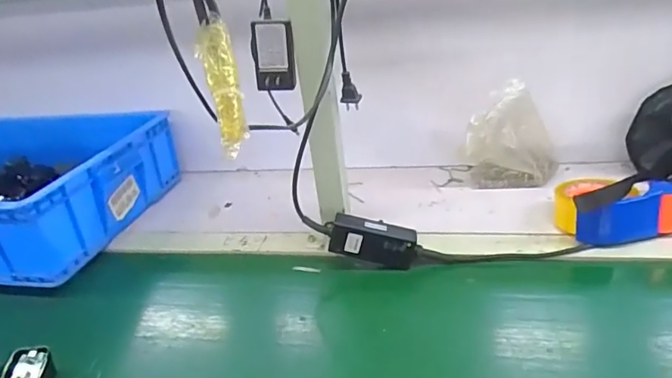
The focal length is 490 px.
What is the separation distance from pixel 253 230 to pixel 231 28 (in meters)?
0.34

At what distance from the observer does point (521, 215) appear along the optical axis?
0.77m

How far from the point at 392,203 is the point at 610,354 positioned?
393 mm

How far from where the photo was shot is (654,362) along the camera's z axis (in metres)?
0.51

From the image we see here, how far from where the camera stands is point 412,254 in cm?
67.0

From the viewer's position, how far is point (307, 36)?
62.8 cm

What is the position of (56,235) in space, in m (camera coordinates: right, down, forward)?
(-0.407, 0.068, 0.719)

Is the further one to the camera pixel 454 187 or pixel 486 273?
pixel 454 187

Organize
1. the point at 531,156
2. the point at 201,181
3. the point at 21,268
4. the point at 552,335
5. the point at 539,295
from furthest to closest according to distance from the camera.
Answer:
1. the point at 201,181
2. the point at 531,156
3. the point at 21,268
4. the point at 539,295
5. the point at 552,335

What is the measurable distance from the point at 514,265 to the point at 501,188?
0.20 metres

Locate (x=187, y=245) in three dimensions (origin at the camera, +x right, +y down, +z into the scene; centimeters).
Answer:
(-23.9, 9.1, 79.4)

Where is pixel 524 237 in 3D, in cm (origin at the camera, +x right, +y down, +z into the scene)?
(27.2, 7.0, 71.3)

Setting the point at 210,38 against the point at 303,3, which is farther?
the point at 303,3

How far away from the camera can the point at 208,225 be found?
84.6 centimetres

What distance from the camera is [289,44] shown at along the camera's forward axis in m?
0.61

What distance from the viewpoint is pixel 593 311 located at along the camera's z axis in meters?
0.59

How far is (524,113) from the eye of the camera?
805mm

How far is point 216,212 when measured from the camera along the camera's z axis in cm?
89.4

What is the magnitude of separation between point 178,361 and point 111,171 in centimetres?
37.7

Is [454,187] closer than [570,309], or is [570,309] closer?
[570,309]

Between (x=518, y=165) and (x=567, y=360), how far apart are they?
368 mm

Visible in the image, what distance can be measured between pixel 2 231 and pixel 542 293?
738 mm

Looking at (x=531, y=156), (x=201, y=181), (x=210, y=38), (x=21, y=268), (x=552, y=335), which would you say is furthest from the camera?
(x=201, y=181)
